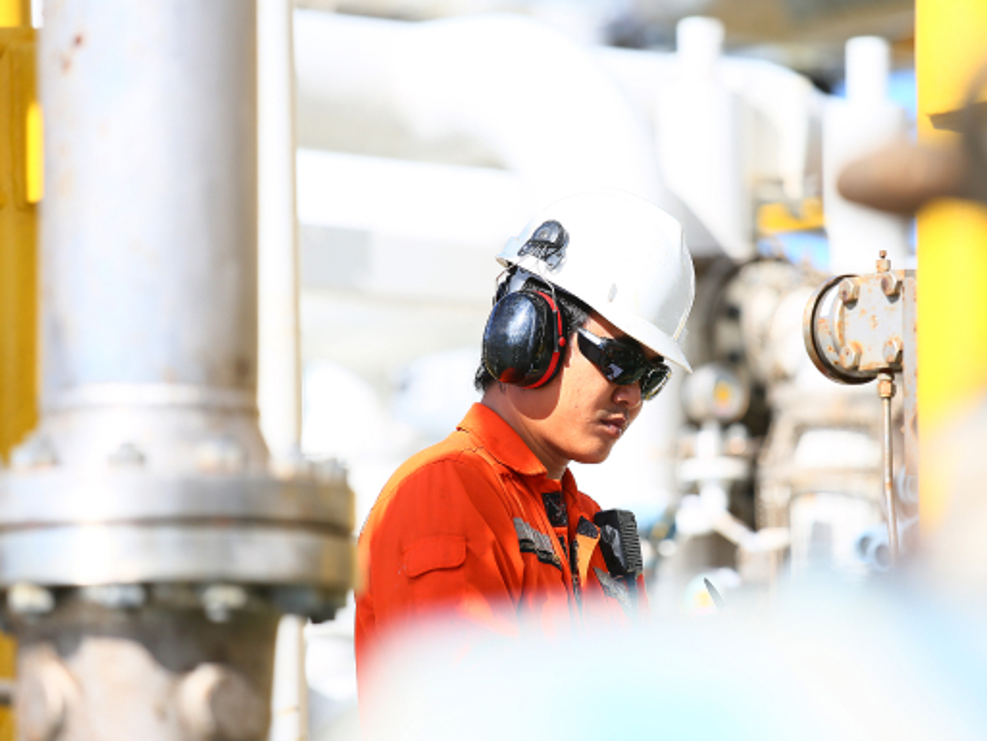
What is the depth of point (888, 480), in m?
5.926
